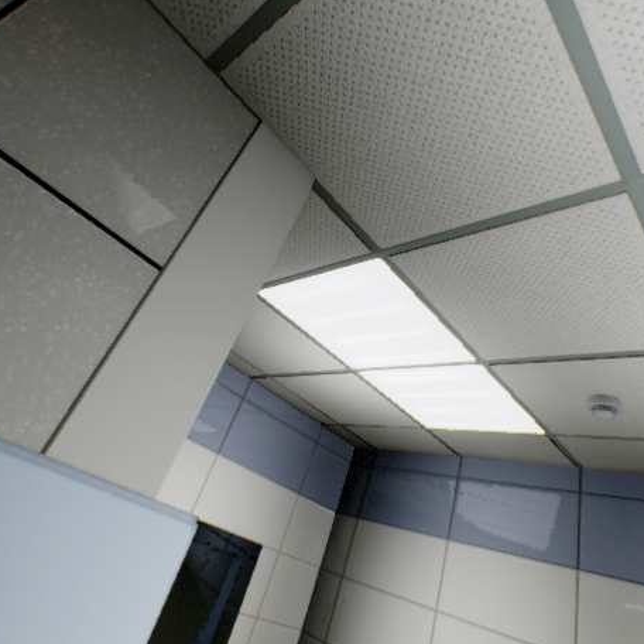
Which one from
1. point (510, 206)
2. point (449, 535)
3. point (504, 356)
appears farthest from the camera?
point (449, 535)

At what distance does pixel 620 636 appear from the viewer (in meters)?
2.80

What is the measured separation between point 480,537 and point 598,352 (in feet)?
7.20

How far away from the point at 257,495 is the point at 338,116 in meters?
3.53

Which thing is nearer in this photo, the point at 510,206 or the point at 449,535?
the point at 510,206

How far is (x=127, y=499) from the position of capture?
1015 mm

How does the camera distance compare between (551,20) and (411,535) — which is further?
(411,535)

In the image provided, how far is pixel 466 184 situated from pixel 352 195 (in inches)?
17.8

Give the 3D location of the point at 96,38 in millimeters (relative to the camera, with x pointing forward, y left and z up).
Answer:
(1242, 630, 800)

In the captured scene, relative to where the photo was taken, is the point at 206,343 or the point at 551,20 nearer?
the point at 551,20

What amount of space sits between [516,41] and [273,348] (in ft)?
8.65

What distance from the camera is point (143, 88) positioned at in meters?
1.32

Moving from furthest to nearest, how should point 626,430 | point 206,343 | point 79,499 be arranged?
1. point 626,430
2. point 206,343
3. point 79,499

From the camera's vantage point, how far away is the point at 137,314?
1221 mm

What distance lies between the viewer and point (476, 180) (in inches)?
58.8

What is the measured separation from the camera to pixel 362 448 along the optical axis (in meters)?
4.99

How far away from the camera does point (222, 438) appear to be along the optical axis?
13.0 feet

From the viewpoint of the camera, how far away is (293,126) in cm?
157

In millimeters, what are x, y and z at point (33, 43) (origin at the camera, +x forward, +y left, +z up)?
(1133, 731, 713)

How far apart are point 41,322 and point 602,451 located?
131 inches

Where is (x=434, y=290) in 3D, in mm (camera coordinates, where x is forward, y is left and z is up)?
(2118, -540, 158)

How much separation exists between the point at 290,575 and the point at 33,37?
14.4ft

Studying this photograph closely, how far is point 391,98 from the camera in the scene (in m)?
1.34
